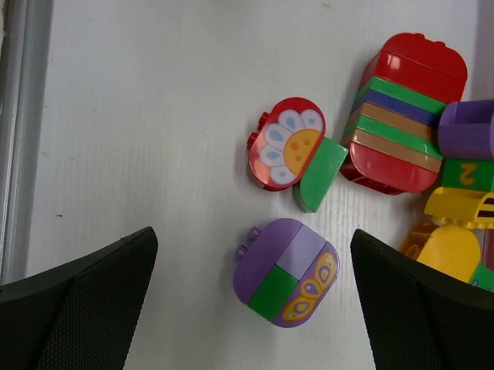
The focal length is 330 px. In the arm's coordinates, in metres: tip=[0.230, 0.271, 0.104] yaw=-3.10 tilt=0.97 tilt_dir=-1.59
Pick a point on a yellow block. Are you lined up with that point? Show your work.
Yellow block: at (448, 249)
Where the gripper would land if lowered vertically: (246, 232)
Offset right in the picture ~ 0.134 m
Offset up in the picture ~ -0.010 m
Picture right, in the arm's axes = (cos(yaw), sin(yaw)) = (cos(-3.10), sin(-3.10)) = (-0.999, -0.042)
Picture up, in the arm's axes = (-sin(yaw), cos(yaw)) = (0.042, -0.999)
Move = offset right * picture right + offset up * picture up = 0.134 * (-0.999, -0.042) + (-0.010) * (0.042, -0.999) = (-0.134, 0.004) m
Target = tip + move = (0.230, 0.271) + (-0.134, 0.004) = (0.096, 0.275) m
Length of the move = sqrt((-0.134)**2 + 0.004**2) = 0.134 m
Lined up (within 0.02 m)? 0.134 >= 0.02, so no
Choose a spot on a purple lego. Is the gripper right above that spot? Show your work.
Purple lego: at (486, 129)
Where the gripper would land if lowered vertically: (246, 232)
Offset right in the picture ~ 0.138 m
Offset up in the picture ~ 0.062 m
Picture right, in the arm's axes = (cos(yaw), sin(yaw)) = (cos(-3.10), sin(-3.10)) = (-0.999, -0.042)
Picture up, in the arm's axes = (-sin(yaw), cos(yaw)) = (0.042, -0.999)
Move = offset right * picture right + offset up * picture up = 0.138 * (-0.999, -0.042) + 0.062 * (0.042, -0.999) = (-0.135, -0.068) m
Target = tip + move = (0.230, 0.271) + (-0.135, -0.068) = (0.095, 0.203) m
Length of the move = sqrt((-0.135)**2 + (-0.068)**2) = 0.151 m
Lined up (within 0.02 m)? 0.151 >= 0.02, so no
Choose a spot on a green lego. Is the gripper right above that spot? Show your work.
Green lego: at (315, 182)
Where the gripper would land if lowered vertically: (246, 232)
Offset right in the picture ~ 0.043 m
Offset up in the picture ~ 0.033 m
Picture right, in the arm's axes = (cos(yaw), sin(yaw)) = (cos(-3.10), sin(-3.10)) = (-0.999, -0.042)
Picture up, in the arm's axes = (-sin(yaw), cos(yaw)) = (0.042, -0.999)
Move = offset right * picture right + offset up * picture up = 0.043 * (-0.999, -0.042) + 0.033 * (0.042, -0.999) = (-0.042, -0.035) m
Target = tip + move = (0.230, 0.271) + (-0.042, -0.035) = (0.188, 0.236) m
Length of the move = sqrt((-0.042)**2 + (-0.035)**2) = 0.055 m
Lined up (within 0.02 m)? 0.055 >= 0.02, so no
